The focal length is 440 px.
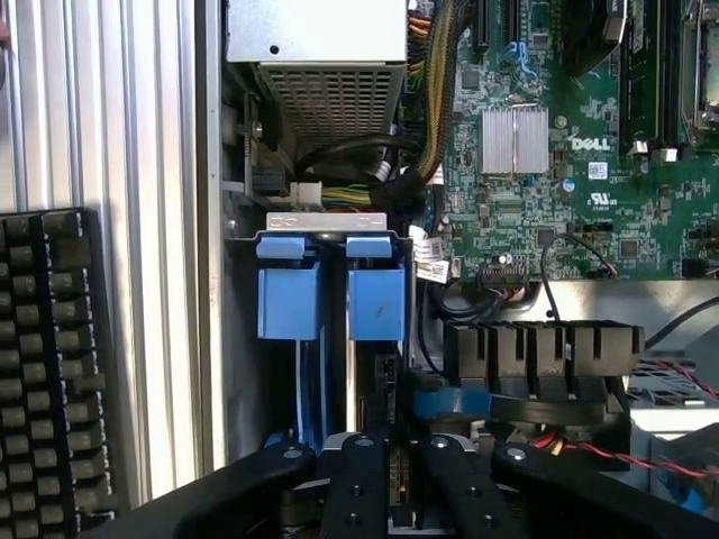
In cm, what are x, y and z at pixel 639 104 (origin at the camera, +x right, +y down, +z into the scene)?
(18.2, -11.0, 28.3)

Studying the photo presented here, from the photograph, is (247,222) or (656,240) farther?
(656,240)

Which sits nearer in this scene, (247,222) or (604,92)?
(247,222)

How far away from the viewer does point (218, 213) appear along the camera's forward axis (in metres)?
0.151

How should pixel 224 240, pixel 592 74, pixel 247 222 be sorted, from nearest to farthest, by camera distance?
pixel 224 240
pixel 247 222
pixel 592 74

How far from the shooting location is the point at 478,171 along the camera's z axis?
0.300m

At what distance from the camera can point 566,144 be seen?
0.300 m

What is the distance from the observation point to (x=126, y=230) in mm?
325

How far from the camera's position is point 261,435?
21.3 centimetres

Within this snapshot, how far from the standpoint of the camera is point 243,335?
0.176m

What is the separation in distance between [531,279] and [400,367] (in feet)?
0.557

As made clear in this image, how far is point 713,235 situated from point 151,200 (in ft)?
1.309

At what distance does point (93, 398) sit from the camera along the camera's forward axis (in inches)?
11.88

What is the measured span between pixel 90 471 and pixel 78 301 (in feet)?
0.380

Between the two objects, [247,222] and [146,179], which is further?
[146,179]

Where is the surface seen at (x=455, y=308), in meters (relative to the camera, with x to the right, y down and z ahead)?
(0.067, 0.023, 0.308)

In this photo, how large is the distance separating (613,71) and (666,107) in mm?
42

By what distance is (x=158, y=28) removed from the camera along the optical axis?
32.0cm

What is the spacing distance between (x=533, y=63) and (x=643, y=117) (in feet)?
0.258

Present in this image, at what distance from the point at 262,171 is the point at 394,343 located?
0.086 m

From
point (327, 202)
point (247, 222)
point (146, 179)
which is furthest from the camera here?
point (146, 179)

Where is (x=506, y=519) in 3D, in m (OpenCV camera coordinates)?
(0.025, 0.042, 0.075)

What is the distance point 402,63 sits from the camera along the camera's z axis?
15.4cm
